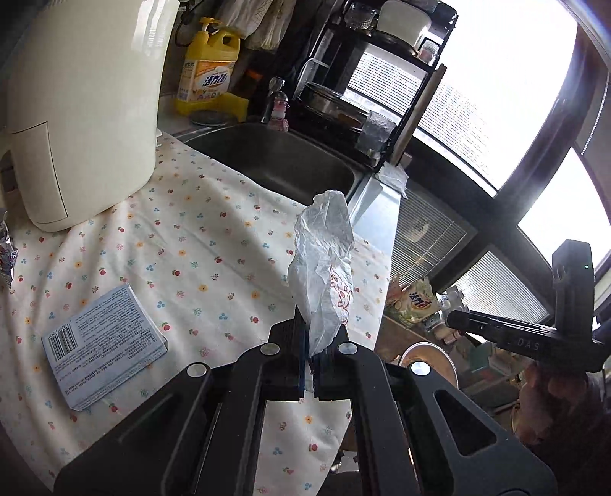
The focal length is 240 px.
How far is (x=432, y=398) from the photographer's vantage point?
50 mm

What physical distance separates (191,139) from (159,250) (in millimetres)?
285

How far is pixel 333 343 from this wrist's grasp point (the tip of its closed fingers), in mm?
45

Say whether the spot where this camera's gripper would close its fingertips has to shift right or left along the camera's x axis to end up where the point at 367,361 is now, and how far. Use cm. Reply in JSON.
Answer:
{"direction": "right", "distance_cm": 2.2}

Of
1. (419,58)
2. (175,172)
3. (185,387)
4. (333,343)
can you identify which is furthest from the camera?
(419,58)

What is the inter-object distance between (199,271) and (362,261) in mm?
196

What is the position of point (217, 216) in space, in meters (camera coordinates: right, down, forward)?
(-0.098, -0.031, 0.251)

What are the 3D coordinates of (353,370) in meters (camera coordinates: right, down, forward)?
(0.016, 0.042, 0.069)

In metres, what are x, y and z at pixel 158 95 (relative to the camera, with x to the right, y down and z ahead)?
(-0.173, -0.175, 0.195)

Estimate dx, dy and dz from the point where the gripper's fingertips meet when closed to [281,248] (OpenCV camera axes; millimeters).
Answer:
(-25, -30, 122)

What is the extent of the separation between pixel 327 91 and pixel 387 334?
1058 millimetres

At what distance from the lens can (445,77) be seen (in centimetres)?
52.4

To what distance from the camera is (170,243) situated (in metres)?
0.216

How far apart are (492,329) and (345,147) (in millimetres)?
527

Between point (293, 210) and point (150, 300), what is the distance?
0.200 m

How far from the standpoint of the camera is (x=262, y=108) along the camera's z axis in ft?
1.759

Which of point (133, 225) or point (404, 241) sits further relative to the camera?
point (404, 241)

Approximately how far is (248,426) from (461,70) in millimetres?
930

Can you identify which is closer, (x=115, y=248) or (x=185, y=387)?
(x=185, y=387)

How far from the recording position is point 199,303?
188 mm

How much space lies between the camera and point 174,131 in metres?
0.372

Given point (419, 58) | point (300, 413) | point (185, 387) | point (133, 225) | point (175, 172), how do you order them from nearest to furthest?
point (185, 387) < point (300, 413) < point (133, 225) < point (175, 172) < point (419, 58)

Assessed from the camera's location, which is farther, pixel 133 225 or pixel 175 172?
pixel 175 172

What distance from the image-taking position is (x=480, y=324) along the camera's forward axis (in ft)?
0.521

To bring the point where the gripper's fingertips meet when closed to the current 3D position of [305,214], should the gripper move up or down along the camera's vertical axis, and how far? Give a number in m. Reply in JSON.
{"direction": "up", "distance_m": 0.050}

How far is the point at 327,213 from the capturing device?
12.7cm

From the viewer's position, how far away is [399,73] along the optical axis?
0.594m
